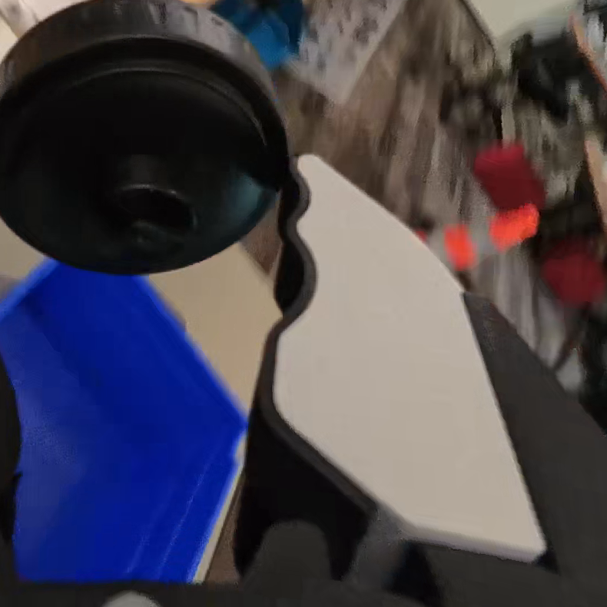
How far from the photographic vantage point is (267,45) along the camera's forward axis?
2.02 m

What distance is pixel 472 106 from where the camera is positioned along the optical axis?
5022 mm

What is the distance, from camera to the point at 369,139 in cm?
314.6

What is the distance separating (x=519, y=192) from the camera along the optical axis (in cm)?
440.8

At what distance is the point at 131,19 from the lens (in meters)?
0.11

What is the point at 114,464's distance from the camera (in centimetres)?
50.7
